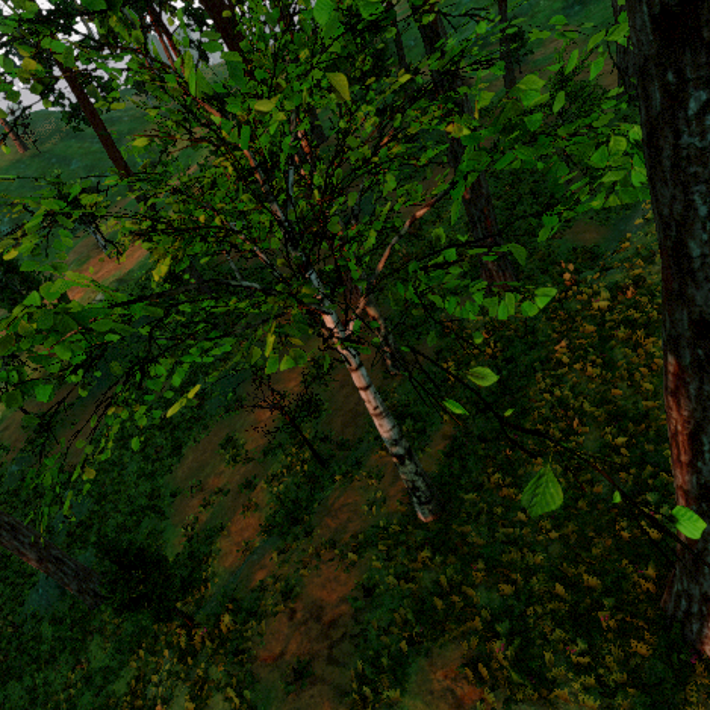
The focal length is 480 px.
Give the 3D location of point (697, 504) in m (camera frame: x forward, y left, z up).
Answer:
(5.05, -3.72, -1.64)

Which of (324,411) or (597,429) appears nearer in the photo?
(597,429)

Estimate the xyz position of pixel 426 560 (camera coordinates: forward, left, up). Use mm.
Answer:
(9996, -1522, -4399)

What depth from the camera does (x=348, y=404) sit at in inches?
667

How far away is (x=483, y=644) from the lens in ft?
26.4

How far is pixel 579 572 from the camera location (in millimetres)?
8139

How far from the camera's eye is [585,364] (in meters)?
11.6

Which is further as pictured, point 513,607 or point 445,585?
point 445,585

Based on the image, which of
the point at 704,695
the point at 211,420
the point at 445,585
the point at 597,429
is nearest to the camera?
the point at 704,695

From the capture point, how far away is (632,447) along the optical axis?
31.1ft

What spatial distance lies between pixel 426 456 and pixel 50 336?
29.5 ft

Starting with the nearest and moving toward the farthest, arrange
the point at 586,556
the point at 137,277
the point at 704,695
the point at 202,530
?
1. the point at 704,695
2. the point at 586,556
3. the point at 202,530
4. the point at 137,277

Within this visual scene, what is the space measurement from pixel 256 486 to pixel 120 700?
681cm

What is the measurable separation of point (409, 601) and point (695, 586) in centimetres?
531

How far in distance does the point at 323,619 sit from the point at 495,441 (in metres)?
5.77

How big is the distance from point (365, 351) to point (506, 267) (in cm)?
1471

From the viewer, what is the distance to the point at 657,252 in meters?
12.8

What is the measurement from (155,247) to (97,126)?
660 inches

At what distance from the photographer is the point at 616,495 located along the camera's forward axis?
2972 millimetres

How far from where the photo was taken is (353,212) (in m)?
13.9

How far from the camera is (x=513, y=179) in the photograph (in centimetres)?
2472

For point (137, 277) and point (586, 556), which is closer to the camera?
point (586, 556)

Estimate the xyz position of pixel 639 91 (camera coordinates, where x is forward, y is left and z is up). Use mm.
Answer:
(3244, -1880, 1722)
